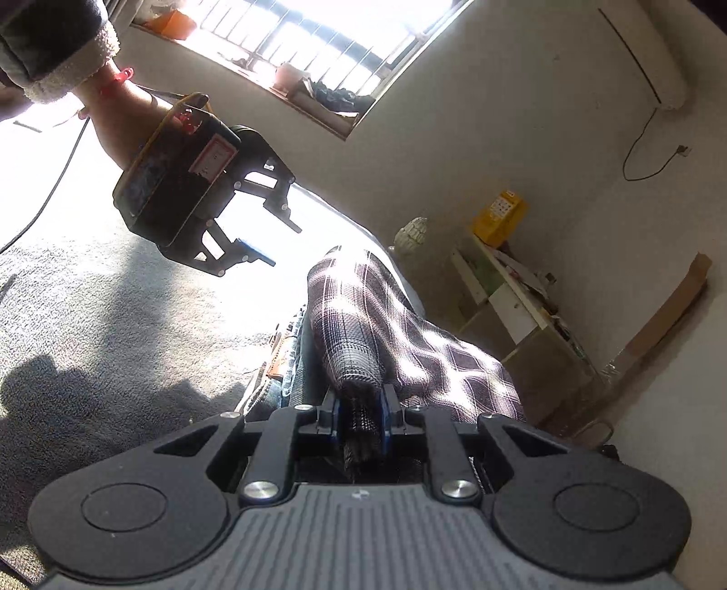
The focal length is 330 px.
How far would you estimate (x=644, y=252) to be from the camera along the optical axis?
3.451ft

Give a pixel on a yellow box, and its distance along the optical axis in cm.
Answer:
[500,218], 133.5 cm

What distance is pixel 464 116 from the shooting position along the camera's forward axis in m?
1.269

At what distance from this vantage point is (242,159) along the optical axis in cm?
24.0

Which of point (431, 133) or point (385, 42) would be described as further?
point (385, 42)

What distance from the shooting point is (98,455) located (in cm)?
15.7

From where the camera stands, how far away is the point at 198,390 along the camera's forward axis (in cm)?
25.3

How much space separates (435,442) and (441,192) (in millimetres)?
1520

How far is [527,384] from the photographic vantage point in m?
1.065

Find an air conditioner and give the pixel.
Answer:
(644, 54)

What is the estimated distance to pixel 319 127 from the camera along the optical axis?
132.4 centimetres

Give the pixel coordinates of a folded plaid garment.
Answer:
(363, 327)

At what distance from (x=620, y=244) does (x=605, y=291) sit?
261 millimetres

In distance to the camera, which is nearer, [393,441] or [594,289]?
[393,441]

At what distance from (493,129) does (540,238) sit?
1.931 ft

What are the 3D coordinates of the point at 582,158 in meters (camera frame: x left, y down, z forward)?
(-1.114, -0.776, 1.321)

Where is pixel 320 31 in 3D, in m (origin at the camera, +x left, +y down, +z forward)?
(0.256, -1.735, 1.558)

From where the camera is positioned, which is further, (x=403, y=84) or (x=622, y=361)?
(x=403, y=84)

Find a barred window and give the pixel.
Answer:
[291, 41]

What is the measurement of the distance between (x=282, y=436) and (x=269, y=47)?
91.83 inches

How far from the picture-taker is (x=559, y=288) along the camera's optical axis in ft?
4.539
